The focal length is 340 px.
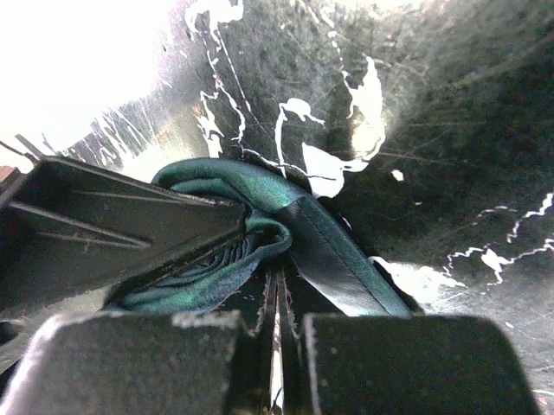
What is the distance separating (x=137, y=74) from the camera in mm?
126

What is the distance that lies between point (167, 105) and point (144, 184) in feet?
0.103

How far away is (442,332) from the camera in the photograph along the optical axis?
0.033 metres

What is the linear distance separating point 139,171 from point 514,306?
20.6 centimetres

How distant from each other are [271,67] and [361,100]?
0.024 m

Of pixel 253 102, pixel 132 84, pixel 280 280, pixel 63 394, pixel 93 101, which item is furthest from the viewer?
pixel 93 101

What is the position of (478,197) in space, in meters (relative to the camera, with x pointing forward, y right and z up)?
(0.066, 0.039, 0.003)

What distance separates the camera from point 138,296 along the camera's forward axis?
0.354ft

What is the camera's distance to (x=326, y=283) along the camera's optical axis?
124 millimetres

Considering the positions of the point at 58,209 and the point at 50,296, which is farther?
the point at 58,209

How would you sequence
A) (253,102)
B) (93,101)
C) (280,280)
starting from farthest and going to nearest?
1. (93,101)
2. (280,280)
3. (253,102)

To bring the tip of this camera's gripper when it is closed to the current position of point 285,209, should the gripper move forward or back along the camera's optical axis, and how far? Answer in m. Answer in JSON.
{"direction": "back", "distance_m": 0.041}

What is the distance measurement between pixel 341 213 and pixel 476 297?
0.041 meters

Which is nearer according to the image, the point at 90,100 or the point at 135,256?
the point at 135,256

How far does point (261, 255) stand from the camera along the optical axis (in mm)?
118

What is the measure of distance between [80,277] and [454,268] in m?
0.106

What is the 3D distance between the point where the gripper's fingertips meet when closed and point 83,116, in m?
0.163

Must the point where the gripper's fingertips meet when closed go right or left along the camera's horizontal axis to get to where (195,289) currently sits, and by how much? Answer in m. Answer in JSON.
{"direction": "left", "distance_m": 0.026}

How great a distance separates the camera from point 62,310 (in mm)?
99

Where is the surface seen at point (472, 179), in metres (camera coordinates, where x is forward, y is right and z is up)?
(0.064, 0.037, 0.006)

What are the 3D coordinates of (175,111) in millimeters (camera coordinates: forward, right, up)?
(127, -39, 37)

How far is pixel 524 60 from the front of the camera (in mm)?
46

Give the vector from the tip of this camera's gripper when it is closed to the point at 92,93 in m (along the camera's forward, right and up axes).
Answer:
(0.025, -0.096, 0.080)

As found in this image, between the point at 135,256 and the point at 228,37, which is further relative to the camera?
the point at 135,256

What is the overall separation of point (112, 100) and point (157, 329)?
159 millimetres

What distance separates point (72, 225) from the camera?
0.366ft

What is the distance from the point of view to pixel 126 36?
0.112 metres
